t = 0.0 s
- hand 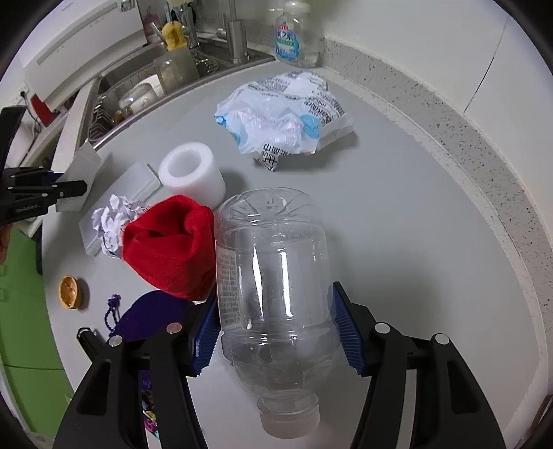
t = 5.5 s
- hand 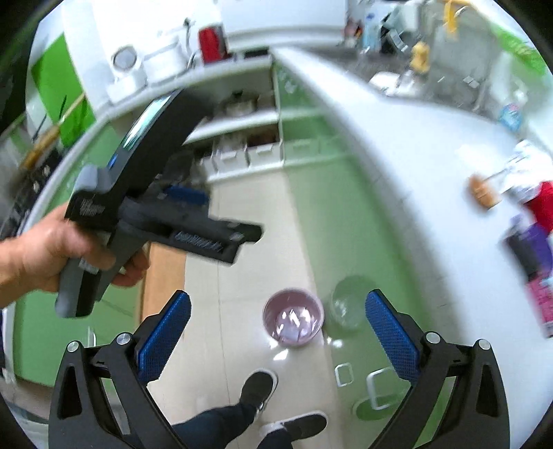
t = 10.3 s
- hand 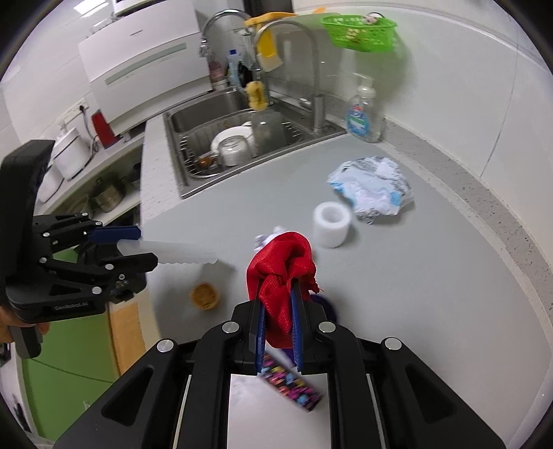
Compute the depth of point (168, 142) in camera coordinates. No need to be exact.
52 centimetres
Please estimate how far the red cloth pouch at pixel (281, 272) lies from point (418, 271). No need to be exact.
21 centimetres
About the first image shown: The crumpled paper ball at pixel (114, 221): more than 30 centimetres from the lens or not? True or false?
false
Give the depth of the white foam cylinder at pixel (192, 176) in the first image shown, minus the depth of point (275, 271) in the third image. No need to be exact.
2 centimetres
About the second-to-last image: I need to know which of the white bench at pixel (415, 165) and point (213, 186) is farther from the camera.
point (213, 186)
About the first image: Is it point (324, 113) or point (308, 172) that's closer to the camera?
point (324, 113)
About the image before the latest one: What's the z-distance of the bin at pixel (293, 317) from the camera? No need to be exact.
79 centimetres
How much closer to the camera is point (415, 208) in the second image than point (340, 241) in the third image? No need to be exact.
12 centimetres
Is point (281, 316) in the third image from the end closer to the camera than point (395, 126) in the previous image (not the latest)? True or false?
true
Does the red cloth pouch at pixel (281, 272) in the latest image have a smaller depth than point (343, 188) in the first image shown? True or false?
true
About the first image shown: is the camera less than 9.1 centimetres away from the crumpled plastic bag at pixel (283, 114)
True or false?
false
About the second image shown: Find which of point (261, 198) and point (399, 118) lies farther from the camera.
point (261, 198)
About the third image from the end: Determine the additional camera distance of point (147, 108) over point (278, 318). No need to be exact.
14 centimetres
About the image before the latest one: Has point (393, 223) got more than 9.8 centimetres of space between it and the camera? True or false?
true
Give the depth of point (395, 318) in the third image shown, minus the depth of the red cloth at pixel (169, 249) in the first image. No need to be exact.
10 centimetres
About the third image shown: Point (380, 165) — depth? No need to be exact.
28 centimetres
